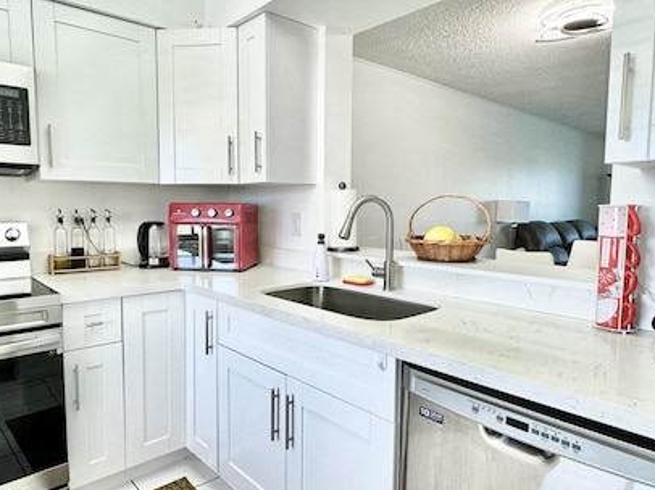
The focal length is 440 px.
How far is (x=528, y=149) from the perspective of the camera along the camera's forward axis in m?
5.75

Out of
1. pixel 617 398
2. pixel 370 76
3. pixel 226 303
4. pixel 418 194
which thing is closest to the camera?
pixel 617 398

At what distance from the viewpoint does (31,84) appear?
1.74m

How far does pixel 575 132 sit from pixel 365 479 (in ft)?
23.1

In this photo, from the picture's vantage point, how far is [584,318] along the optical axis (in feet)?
4.51

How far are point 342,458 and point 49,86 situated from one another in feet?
6.29

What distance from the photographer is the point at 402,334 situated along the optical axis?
3.88ft

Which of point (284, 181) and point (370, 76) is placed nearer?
point (284, 181)

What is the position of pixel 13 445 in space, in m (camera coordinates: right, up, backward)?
(-1.11, -0.71, -1.48)

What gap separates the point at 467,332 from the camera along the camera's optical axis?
48.2 inches

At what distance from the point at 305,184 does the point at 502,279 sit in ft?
3.59

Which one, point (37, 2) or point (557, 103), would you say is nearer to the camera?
point (37, 2)

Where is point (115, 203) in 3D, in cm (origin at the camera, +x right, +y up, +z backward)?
(-117, 23, -234)

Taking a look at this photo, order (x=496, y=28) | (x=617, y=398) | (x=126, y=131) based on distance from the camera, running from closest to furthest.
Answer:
(x=617, y=398)
(x=126, y=131)
(x=496, y=28)

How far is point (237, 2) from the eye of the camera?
2068 millimetres

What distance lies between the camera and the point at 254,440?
1.60m

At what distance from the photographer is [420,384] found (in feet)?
3.55

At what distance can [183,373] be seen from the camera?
1.96 meters

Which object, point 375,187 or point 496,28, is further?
point 375,187

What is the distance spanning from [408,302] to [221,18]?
1.68m

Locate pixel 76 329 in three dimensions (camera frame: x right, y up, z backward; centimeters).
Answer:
(-98, -33, -166)

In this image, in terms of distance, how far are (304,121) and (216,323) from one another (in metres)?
1.06

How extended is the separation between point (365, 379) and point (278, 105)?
1366 mm
